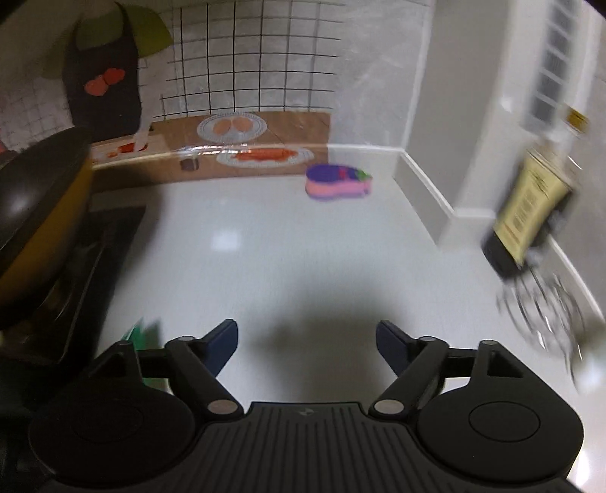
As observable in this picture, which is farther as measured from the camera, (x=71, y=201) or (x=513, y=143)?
(x=513, y=143)

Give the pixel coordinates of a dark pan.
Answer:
(34, 212)

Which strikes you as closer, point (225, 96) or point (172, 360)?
point (172, 360)

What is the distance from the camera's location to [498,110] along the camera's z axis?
0.258m

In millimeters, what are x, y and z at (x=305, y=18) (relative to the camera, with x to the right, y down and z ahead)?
(0, -362, 315)

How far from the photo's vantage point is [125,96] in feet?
1.140

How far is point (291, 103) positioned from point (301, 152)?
9.0 centimetres

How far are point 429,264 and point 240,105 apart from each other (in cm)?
38.3

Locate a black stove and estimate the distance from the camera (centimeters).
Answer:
[87, 273], 30.1 centimeters

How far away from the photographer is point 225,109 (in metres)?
0.409

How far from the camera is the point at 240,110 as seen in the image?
0.414 m

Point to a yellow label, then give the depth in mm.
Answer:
(530, 212), 287 mm

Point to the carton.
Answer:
(138,337)

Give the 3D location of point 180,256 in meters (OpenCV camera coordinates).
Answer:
(-0.164, -0.001, 0.350)

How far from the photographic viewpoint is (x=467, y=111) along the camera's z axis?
0.303m

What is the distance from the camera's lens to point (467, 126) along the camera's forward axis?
312 mm

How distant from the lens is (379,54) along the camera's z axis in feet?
1.204

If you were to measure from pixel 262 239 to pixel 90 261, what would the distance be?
25.5cm

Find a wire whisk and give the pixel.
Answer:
(545, 315)

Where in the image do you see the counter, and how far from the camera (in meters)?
(265, 243), 0.377 meters

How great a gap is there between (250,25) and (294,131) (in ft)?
0.667

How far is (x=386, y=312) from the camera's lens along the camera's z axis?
31.1cm

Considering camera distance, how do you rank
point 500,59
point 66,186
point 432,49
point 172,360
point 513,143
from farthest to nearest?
1. point 432,49
2. point 513,143
3. point 500,59
4. point 66,186
5. point 172,360
